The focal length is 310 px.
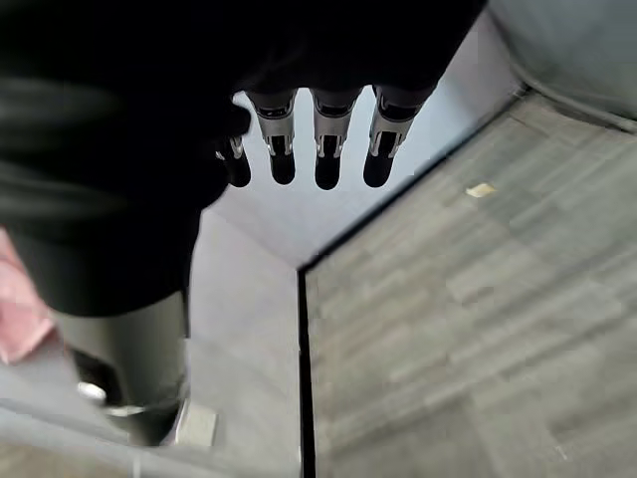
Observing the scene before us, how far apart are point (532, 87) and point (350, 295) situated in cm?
86.1

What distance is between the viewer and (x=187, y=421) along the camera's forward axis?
693 millimetres

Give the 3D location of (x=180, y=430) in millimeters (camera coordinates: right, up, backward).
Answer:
(-264, -380, -673)

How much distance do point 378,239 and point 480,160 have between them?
0.42 metres

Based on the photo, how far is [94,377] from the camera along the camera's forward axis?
106 millimetres

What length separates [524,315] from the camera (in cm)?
65.5

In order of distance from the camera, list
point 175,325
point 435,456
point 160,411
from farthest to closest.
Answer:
point 435,456
point 160,411
point 175,325

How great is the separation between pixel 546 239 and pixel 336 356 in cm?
65.4

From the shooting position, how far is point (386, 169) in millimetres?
153

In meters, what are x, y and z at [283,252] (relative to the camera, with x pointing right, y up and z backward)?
(-0.091, 0.003, -1.365)

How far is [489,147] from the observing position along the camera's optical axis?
101.1 cm

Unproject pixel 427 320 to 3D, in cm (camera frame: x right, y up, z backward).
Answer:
(32.5, -17.7, -82.8)

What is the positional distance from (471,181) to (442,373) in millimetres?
607

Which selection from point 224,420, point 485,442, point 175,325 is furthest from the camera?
point 224,420

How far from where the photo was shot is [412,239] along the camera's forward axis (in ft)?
3.45

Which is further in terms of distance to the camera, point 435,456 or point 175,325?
point 435,456

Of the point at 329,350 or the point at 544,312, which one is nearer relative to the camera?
the point at 544,312

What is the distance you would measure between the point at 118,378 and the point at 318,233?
3.993 feet

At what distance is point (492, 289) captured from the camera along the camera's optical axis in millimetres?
739

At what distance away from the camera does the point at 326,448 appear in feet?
2.82

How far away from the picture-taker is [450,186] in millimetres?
1051

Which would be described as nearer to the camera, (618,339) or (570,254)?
(618,339)

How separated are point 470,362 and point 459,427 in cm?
13.3
